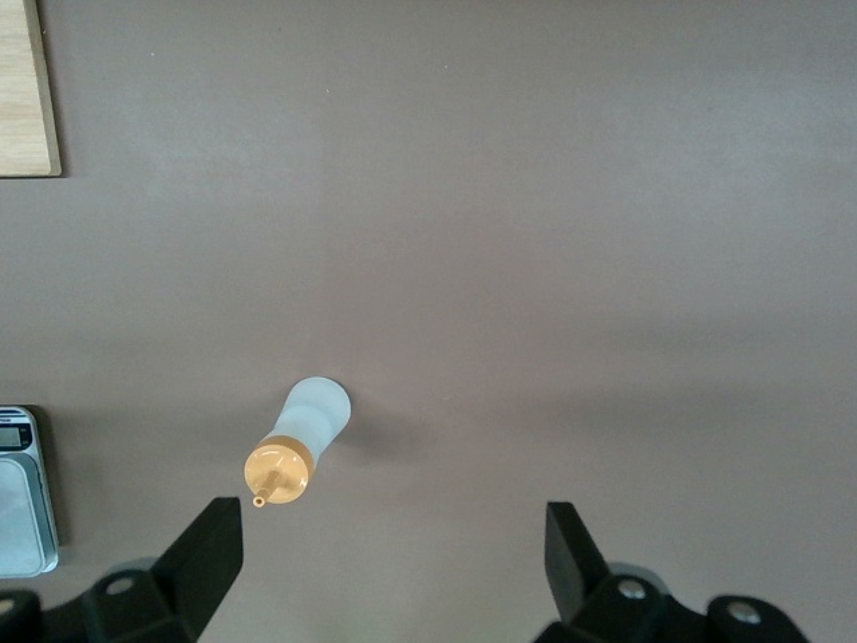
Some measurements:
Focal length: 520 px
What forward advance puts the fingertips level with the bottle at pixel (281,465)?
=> 9.7 in along the approach axis.
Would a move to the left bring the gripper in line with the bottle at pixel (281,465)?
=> Yes.
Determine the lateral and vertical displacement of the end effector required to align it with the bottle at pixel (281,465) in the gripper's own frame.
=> Go 4.2 in left and 3.3 in down.
